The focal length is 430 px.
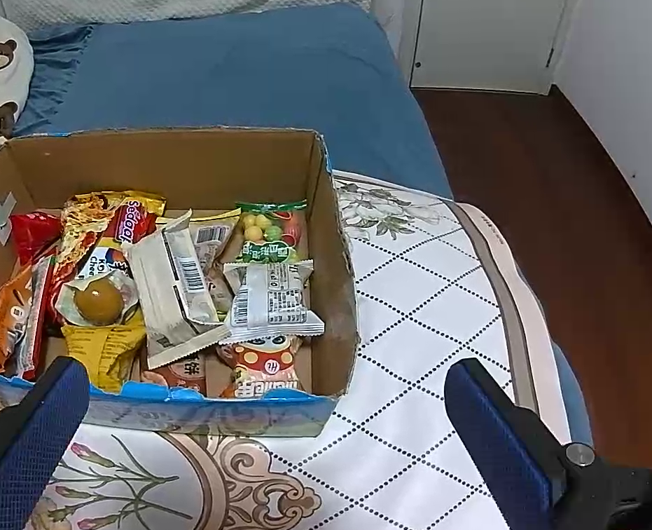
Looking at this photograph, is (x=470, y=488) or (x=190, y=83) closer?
(x=470, y=488)

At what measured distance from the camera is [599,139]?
1724 millimetres

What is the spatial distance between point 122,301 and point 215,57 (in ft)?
3.490

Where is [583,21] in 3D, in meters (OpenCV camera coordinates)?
(1.281, -1.098, 1.548)

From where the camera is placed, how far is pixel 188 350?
32.1cm

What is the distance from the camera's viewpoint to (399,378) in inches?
14.35

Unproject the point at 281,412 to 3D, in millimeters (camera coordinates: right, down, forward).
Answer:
(-26, 93, 262)

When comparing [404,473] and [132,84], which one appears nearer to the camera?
[404,473]

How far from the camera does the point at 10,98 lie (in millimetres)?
980

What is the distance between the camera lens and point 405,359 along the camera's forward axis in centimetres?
37.3

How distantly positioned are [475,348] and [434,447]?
0.325 feet

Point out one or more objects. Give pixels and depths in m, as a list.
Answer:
- brown egg-like snack [98, 303]: 0.319 m
- orange packet [9, 315]: 0.297 m
- open cardboard box [338, 252]: 0.322 m
- quilt [436, 322]: 0.392 m
- yellow packet [103, 350]: 0.295 m
- white wrapped bar [167, 294]: 0.313 m

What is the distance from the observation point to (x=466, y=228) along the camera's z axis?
49.3 cm

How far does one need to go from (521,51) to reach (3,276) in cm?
220.3

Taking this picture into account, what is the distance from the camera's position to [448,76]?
187.3 cm

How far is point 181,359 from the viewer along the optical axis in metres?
0.332

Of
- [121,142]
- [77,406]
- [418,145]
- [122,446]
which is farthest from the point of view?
[418,145]

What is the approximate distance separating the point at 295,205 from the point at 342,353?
182 millimetres
